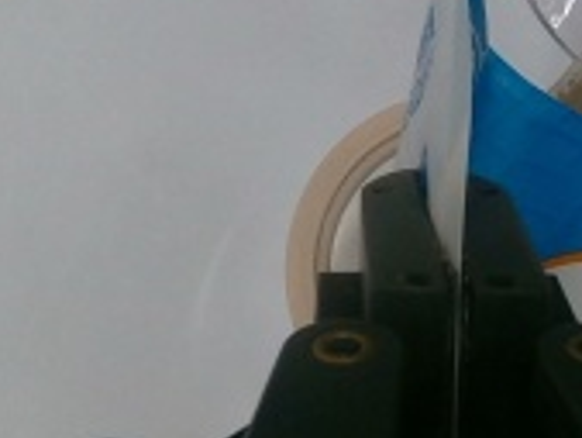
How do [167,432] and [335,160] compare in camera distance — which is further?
[167,432]

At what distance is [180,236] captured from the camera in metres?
0.262

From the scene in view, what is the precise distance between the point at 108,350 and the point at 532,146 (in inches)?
6.73

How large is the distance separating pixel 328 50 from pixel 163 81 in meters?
0.059

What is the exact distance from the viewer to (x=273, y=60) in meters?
0.268

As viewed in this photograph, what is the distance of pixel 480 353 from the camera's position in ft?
0.278

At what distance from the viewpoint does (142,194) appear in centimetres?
26.5

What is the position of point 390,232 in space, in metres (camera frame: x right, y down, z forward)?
(0.014, 0.002, 0.103)

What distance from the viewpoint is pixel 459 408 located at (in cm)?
8.7

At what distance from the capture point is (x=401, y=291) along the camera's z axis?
3.43 inches

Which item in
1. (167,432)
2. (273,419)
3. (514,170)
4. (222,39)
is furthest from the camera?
(222,39)

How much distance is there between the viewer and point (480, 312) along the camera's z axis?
0.085 meters

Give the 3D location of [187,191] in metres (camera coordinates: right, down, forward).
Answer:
(-0.034, -0.009, 0.264)

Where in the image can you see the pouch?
[442, 60]

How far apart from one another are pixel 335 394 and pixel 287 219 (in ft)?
0.618

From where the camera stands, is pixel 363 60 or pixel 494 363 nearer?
pixel 494 363

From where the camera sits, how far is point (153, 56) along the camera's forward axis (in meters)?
0.273
